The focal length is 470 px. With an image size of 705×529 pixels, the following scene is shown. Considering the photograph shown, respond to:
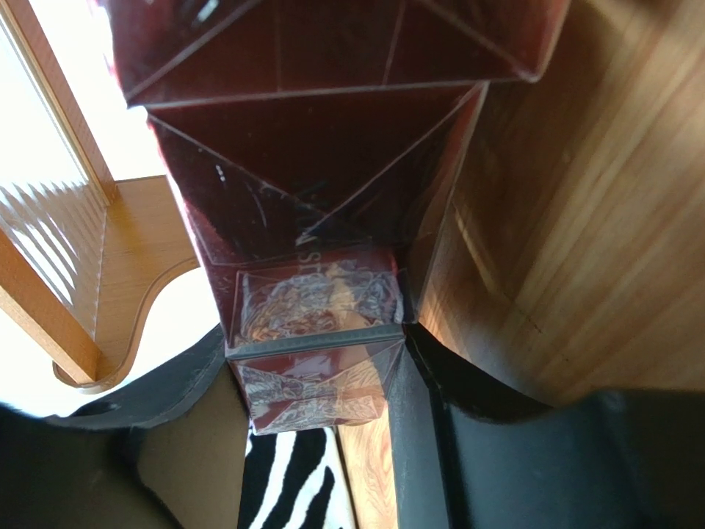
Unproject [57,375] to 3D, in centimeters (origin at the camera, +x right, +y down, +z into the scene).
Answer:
(-15.4, 5.8, 23.6)

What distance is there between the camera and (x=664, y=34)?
0.06 meters

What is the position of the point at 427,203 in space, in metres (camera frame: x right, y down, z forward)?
(0.013, -0.010, 0.082)

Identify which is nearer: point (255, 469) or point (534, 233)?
point (534, 233)

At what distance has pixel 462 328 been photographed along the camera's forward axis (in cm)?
13.9

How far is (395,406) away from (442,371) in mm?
34

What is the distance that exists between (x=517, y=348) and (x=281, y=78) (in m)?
0.08

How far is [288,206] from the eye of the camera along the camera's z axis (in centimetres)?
7.7

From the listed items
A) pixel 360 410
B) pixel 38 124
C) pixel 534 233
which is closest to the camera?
pixel 534 233

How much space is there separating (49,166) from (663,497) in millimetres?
272

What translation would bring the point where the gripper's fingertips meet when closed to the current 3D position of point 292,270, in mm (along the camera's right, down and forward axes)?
(0, -16, -59)

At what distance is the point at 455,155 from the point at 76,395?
0.791ft

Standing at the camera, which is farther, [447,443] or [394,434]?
[394,434]

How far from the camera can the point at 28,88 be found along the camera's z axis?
0.717 ft

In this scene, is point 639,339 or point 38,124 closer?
point 639,339

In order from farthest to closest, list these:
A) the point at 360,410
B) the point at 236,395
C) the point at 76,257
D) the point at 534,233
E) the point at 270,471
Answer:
the point at 270,471, the point at 76,257, the point at 360,410, the point at 236,395, the point at 534,233

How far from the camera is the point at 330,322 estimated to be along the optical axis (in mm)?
103

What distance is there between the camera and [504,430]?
5.1 cm

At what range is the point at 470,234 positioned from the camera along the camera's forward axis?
0.12 m

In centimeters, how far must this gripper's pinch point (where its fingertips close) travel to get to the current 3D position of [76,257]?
17.0

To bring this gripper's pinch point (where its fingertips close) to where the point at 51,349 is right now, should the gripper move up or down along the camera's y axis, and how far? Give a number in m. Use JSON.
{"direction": "down", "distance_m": 0.022}

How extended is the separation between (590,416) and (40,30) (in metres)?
0.29

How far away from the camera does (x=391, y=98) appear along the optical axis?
0.208ft

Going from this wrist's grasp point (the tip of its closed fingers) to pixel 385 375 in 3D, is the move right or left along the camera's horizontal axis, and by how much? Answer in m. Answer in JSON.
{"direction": "right", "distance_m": 0.020}

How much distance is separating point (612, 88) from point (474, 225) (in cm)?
5.4

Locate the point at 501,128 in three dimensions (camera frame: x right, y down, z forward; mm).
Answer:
(30, -27, 97)

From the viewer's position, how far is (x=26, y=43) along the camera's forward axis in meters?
0.22
